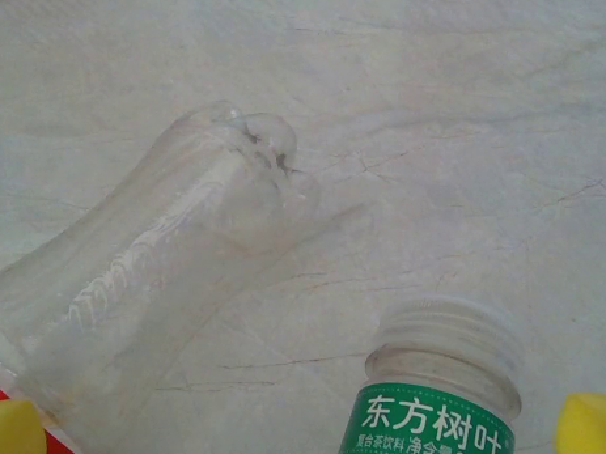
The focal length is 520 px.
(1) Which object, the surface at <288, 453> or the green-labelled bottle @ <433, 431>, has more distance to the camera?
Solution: The surface at <288, 453>.
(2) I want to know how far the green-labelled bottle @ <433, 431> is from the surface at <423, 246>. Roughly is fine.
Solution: 4 in.
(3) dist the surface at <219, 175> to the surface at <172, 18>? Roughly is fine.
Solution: 9 in.
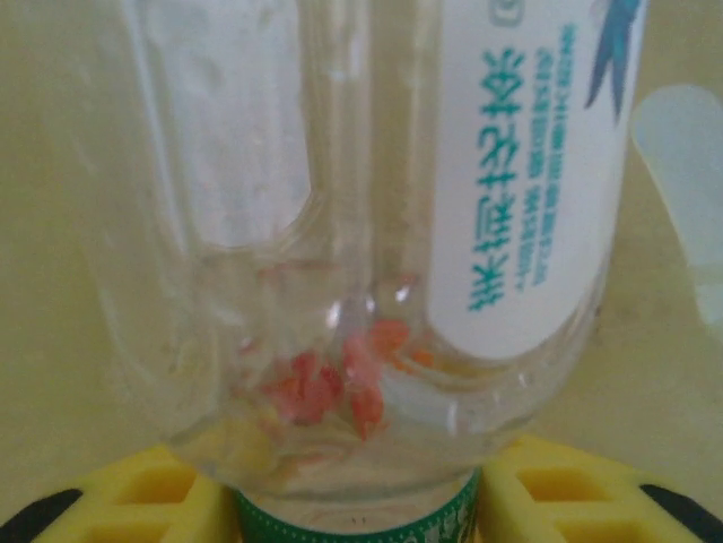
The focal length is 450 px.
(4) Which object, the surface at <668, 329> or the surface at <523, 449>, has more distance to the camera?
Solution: The surface at <668, 329>.
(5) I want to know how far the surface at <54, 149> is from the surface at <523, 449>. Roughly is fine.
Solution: 7 in.
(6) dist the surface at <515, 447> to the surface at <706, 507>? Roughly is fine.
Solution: 5 in.
